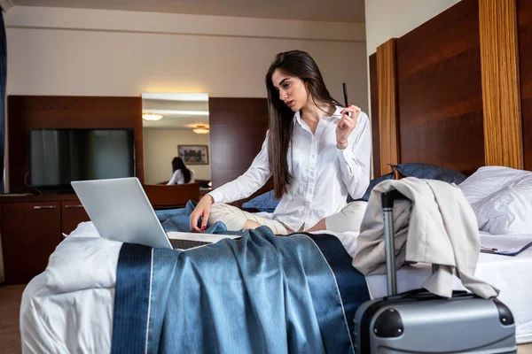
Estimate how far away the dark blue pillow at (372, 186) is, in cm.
282.8
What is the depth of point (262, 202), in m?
3.770
